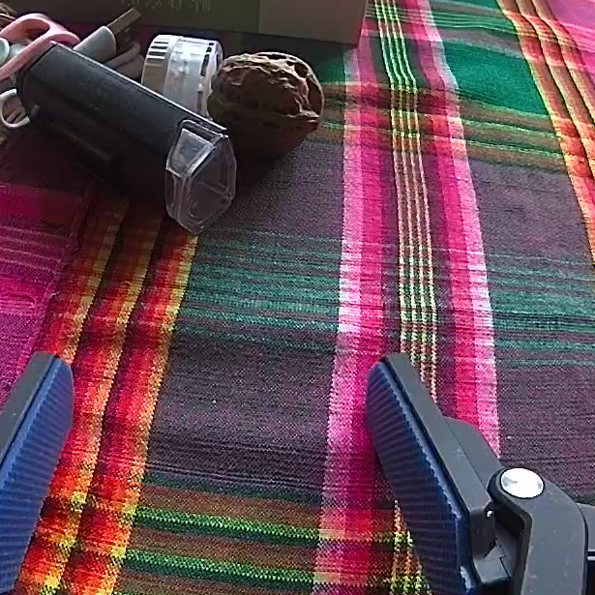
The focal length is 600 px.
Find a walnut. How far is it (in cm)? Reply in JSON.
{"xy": [264, 98], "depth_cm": 15.6}
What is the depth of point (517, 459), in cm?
11.1
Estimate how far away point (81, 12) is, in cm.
21.3
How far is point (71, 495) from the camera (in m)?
0.108
